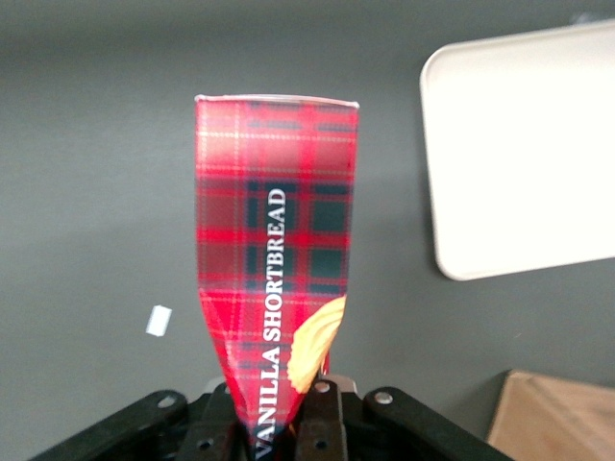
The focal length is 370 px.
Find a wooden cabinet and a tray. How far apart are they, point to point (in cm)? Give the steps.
Wooden cabinet: pixel (553, 418), depth ≈ 39.1 cm
Tray: pixel (519, 145), depth ≈ 42.9 cm
Gap across the image ≈ 29.8 cm
Depth gap = 42.9 - 39.1 = 3.8 cm
Straight-line distance = √(gap across the image² + depth gap²) = √(29.8² + 3.8²) = 30.0 cm
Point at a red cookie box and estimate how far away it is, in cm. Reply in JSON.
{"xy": [277, 222], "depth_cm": 9.8}
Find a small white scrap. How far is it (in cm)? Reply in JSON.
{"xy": [158, 321], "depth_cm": 45.3}
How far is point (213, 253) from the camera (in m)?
0.098
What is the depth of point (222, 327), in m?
0.099
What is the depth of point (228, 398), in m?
0.112
